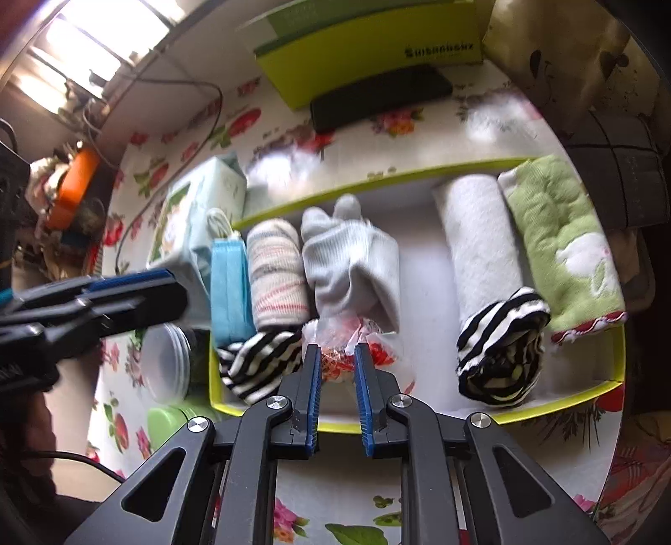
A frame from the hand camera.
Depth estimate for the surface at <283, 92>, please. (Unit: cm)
25.8 cm
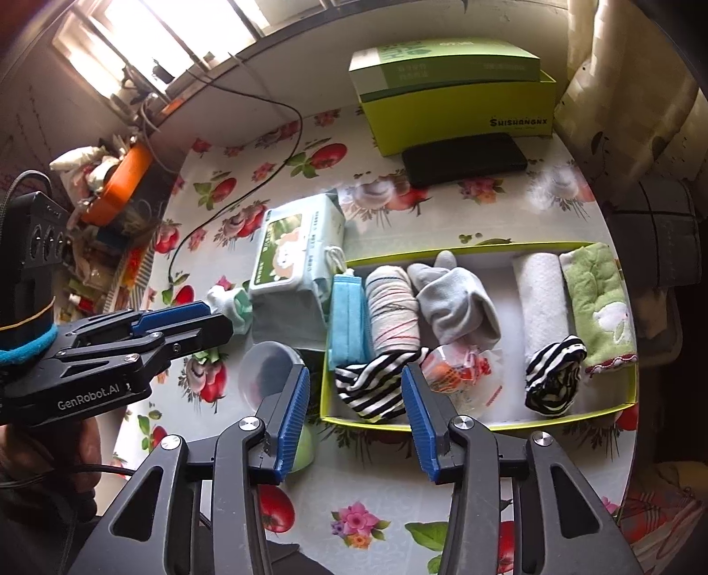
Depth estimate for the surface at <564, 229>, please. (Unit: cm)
22.6 cm
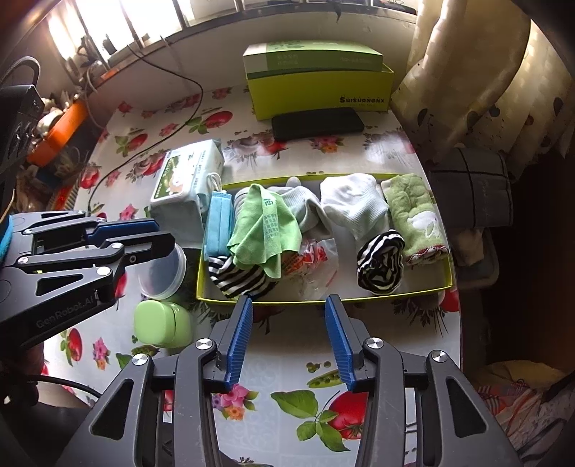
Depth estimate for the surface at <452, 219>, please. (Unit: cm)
46.7 cm
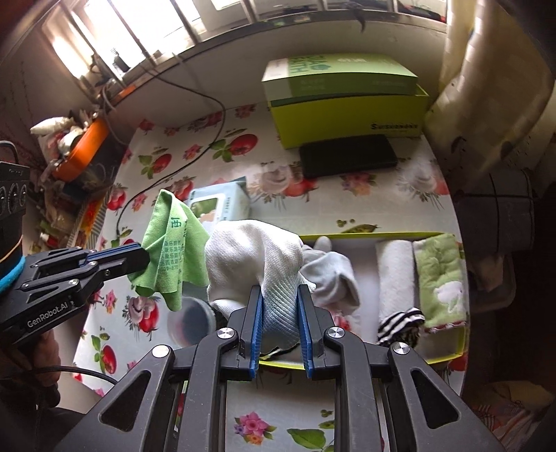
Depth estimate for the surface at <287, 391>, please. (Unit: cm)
21.6 cm
